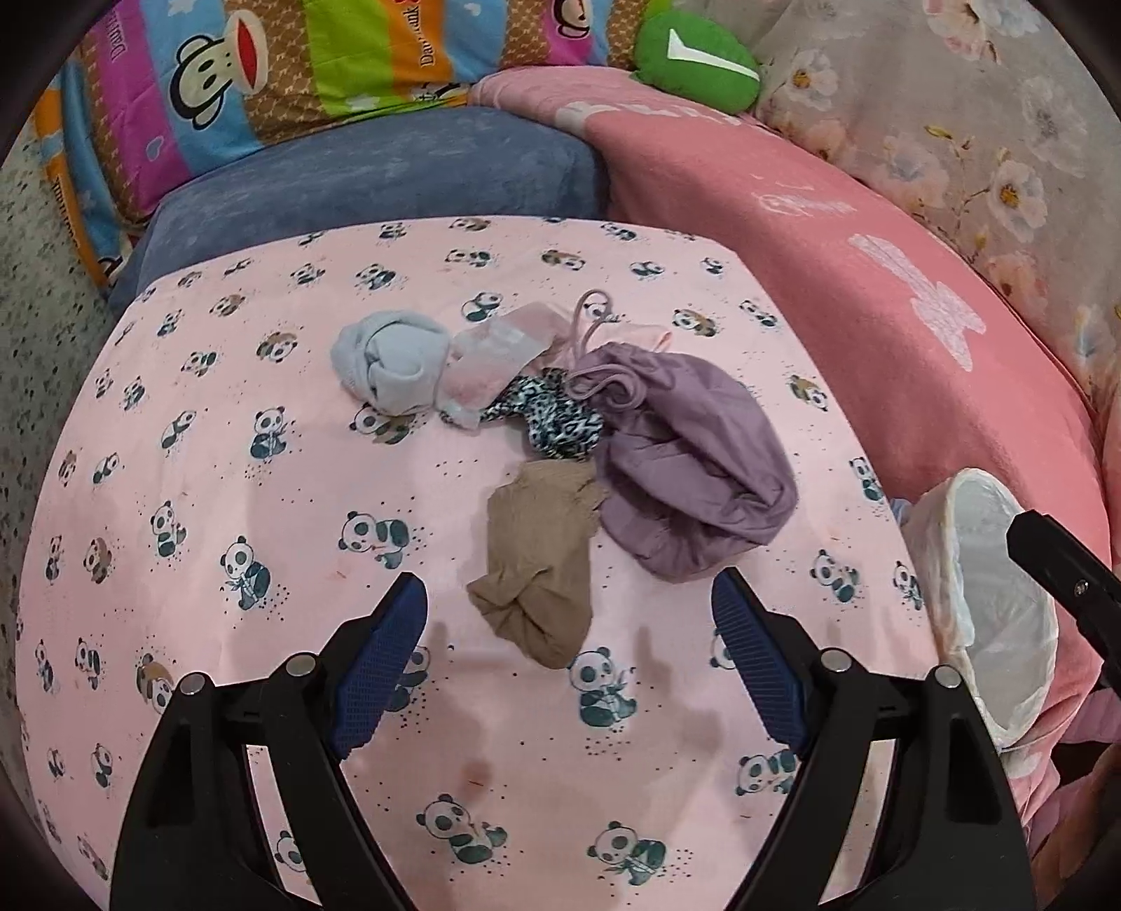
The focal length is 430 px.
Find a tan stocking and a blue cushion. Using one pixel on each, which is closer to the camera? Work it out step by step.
Tan stocking: at (540, 554), depth: about 17.1 cm
Blue cushion: at (379, 183), depth: about 42.0 cm
Depths: 17.1 < 42.0
Answer: tan stocking
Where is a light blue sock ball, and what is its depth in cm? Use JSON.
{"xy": [393, 358], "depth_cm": 19.0}
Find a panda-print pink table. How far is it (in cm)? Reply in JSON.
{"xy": [246, 491], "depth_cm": 18.1}
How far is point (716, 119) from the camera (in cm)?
65.0
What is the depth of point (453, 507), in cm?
19.9
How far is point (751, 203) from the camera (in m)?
0.407
